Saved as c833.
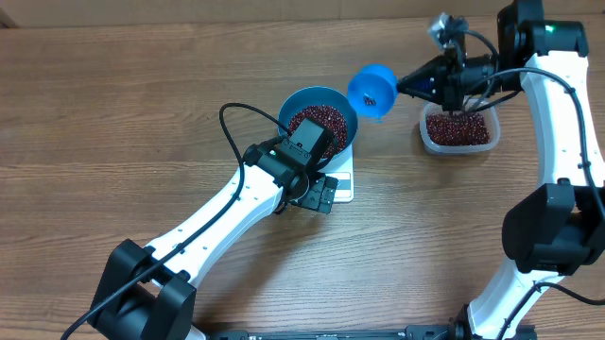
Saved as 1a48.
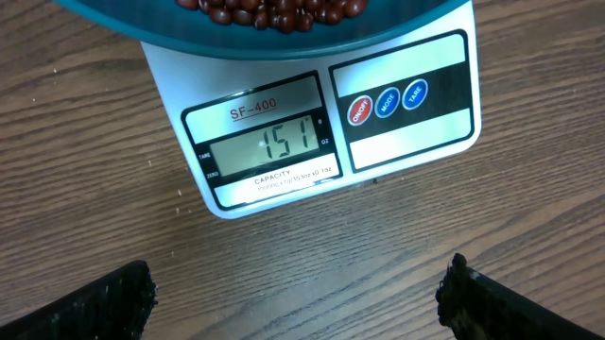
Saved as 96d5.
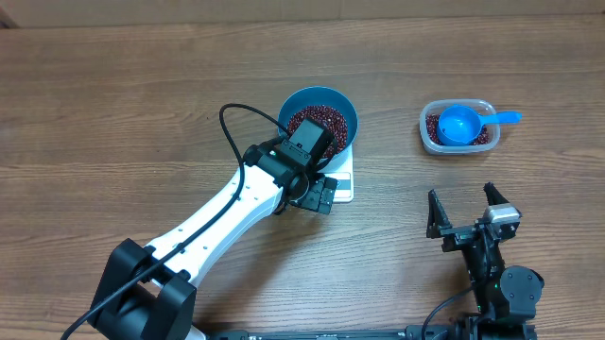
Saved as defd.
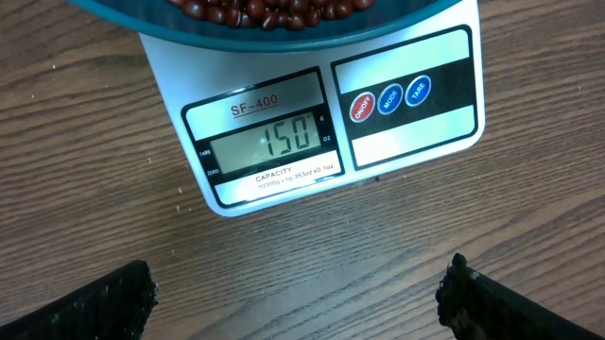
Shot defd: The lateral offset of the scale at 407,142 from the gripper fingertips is 5.4 centimetres right.
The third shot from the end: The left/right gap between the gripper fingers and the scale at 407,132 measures 5.4 centimetres right.
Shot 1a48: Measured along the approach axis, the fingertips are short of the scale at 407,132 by 8.2 centimetres.
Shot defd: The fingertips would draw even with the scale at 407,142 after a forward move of 8.0 centimetres.
